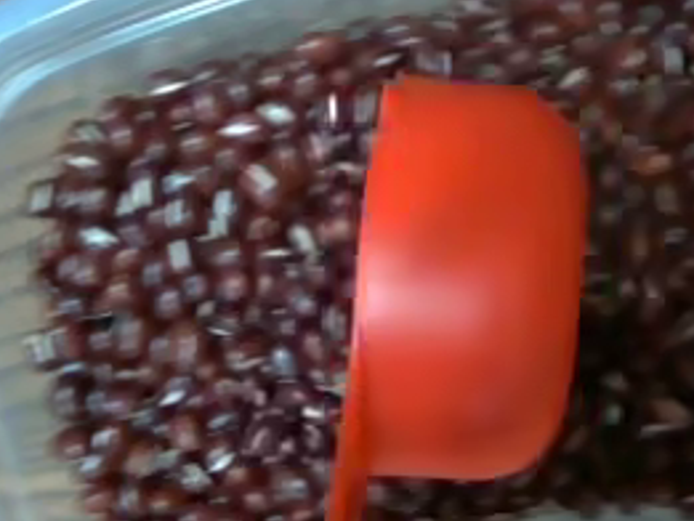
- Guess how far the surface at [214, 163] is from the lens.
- The estimated depth of the surface at [214, 163] from the camera is 0.149 m.
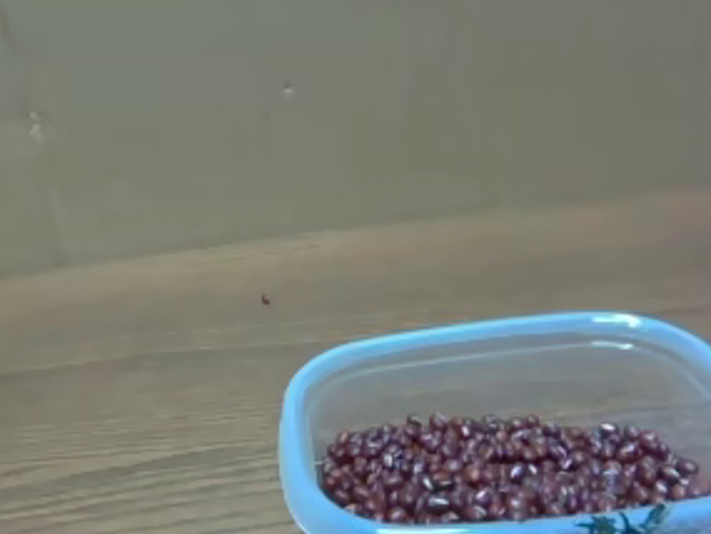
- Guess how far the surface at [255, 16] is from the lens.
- The estimated depth of the surface at [255, 16] from the camera is 0.562 m.
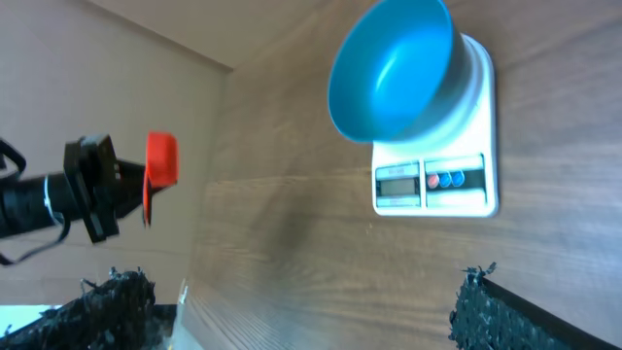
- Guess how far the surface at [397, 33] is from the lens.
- The estimated depth of the surface at [397, 33] from the camera is 0.377 m.
